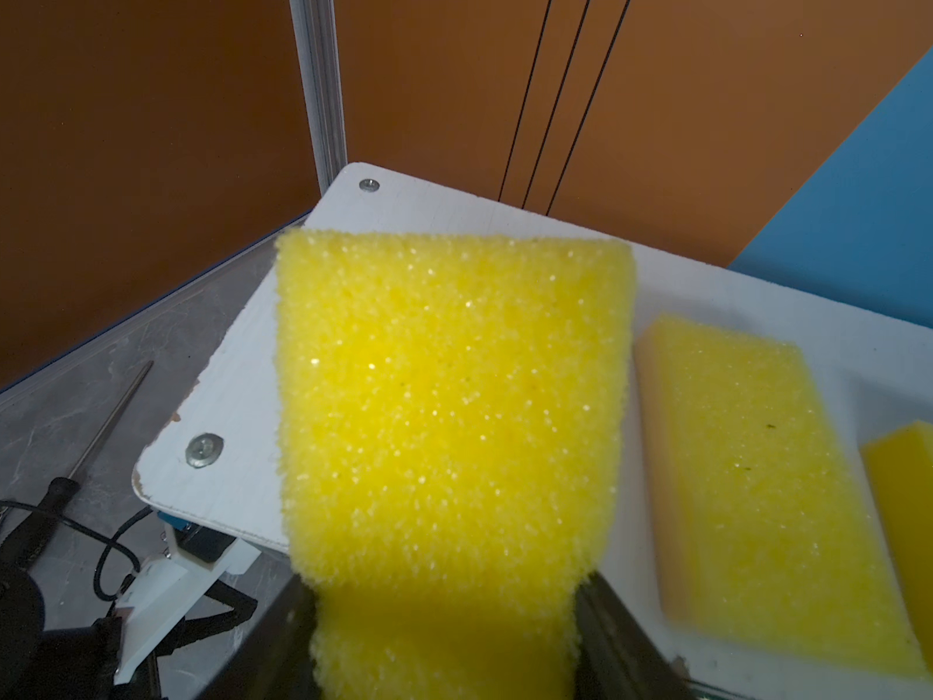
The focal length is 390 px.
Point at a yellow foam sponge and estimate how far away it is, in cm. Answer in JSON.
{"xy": [776, 574], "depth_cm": 12.5}
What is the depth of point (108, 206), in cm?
49.2
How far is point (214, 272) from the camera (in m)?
0.623
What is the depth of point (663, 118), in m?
0.372
